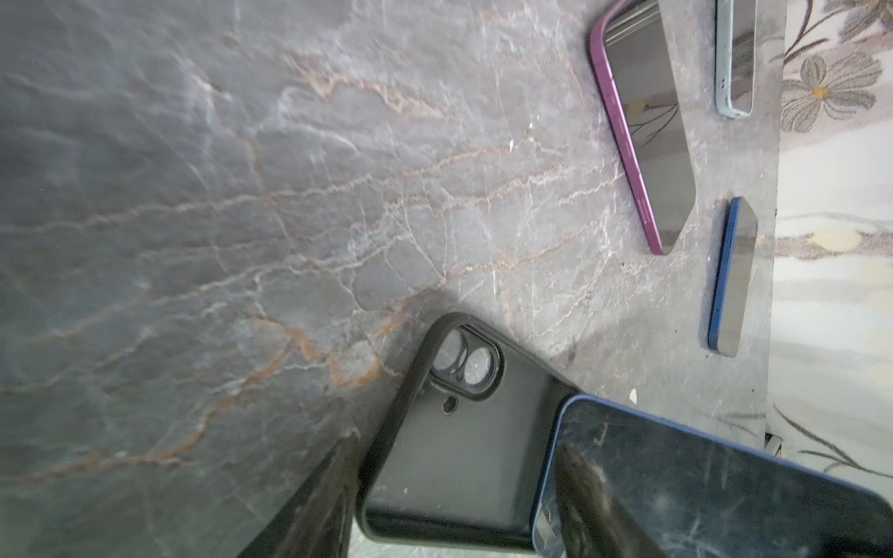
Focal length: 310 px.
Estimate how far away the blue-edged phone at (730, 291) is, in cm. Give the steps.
True size ≈ 14.6 cm
Opposite edges: (721, 353), (745, 201)
Size in pixels = √((745 − 721)² + (353 − 201)²) = 154 px
Distance = focal length × true size / size in pixels = 310 × 14.6 / 154 = 29.4 cm
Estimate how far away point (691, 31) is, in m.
0.243
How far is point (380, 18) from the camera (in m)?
0.100
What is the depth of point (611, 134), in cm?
18.2
